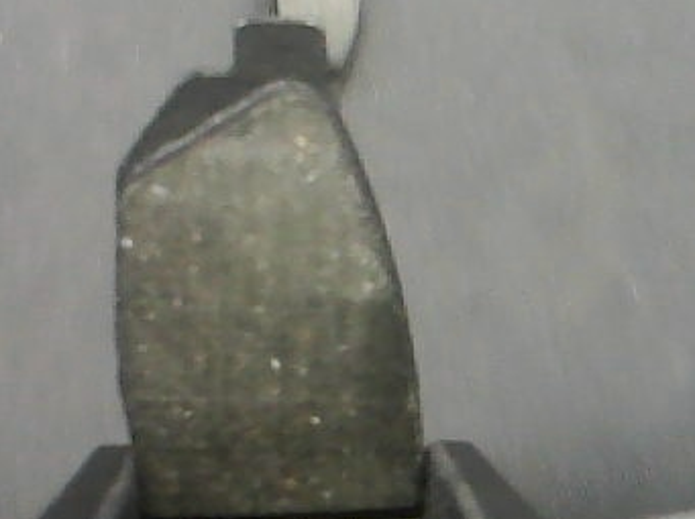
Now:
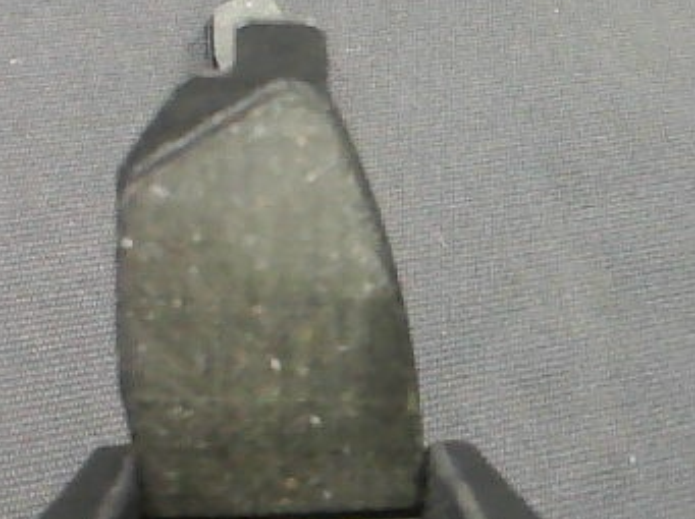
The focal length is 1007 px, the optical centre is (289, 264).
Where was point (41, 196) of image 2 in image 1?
[111, 32]
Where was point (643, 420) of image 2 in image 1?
[645, 256]
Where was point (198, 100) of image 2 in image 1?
on the gripper
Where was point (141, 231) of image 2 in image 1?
moved
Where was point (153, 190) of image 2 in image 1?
moved
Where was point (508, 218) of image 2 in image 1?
[532, 80]
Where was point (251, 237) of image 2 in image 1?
moved
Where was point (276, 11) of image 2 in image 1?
out of view
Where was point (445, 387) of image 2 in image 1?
[467, 216]
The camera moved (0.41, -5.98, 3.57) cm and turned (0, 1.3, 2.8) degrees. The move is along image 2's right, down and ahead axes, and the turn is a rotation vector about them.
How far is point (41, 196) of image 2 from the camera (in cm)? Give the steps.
Same point in image 1: (111, 32)
Lens distortion: small
Corrected for the turn = (111, 32) rotated by (0, -1.3, -2.8) degrees = (76, 41)
Shift in y = 41 - 196 = -155 px
Pixels from centre = 41 - 264 = -223 px
Depth = (focal length × move down - pixels from centre × move ahead) / shift = (1007 × (-5.98) - (-223) × 3.57) / (-155) = (-6021.86 - (-796.11)) / (-155) = -5225.75 / (-155) = 33.7 cm
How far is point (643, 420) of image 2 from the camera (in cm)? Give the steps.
Same point in image 1: (645, 256)
Lens distortion: small
Corrected for the turn = (645, 256) rotated by (0, -1.3, -2.8) degrees = (619, 239)
Shift in y = 239 - 420 = -181 px
Pixels from centre = 239 - 264 = -25 px
Depth = (focal length × move down - pixels from centre × move ahead) / shift = (1007 × (-5.98) - (-25) × 3.57) / (-181) = (-6021.86 - (-89.25)) / (-181) = -5932.61 / (-181) = 32.8 cm
